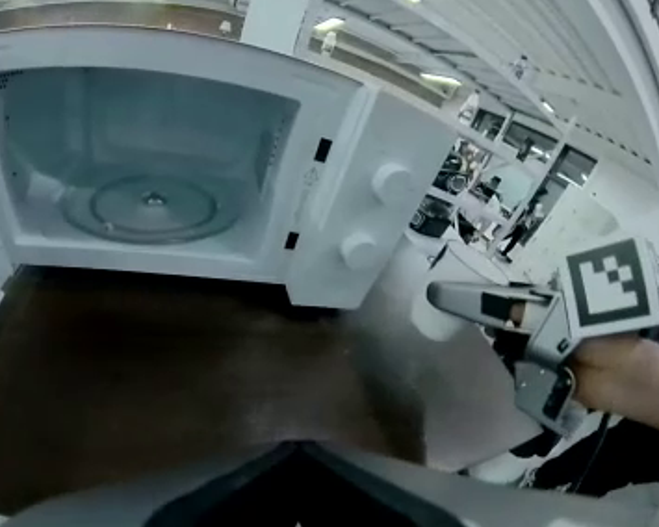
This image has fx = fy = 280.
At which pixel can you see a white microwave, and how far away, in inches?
(169, 173), 16.3 in
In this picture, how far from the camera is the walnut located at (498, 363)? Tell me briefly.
I can't answer that: there isn't a walnut in the photo.
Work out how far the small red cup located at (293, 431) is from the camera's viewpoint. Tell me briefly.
I can't spot any small red cup.
